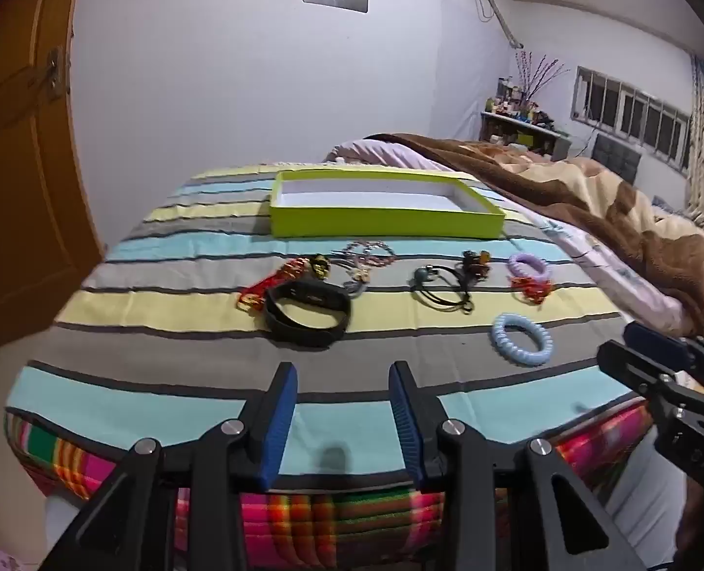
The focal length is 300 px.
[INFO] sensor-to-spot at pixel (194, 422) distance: 13 cm
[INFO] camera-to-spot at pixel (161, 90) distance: 86 cm
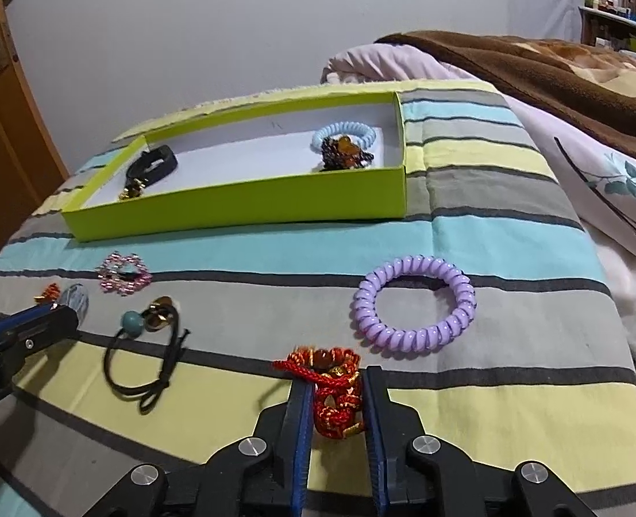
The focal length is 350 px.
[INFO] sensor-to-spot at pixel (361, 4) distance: 114 cm
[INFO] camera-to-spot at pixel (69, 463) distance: 12 cm
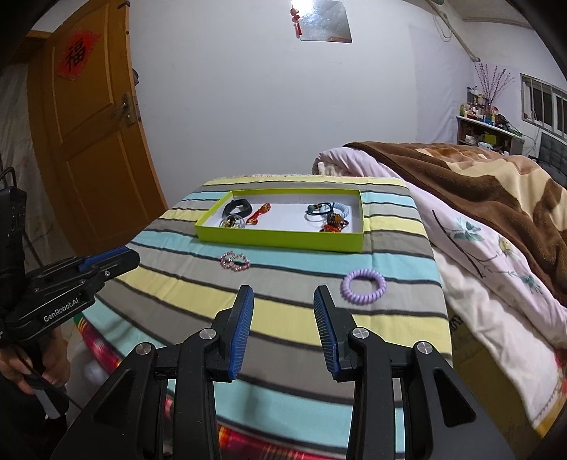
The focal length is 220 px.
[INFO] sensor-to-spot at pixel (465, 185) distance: 48 cm
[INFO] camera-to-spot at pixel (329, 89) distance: 121 cm
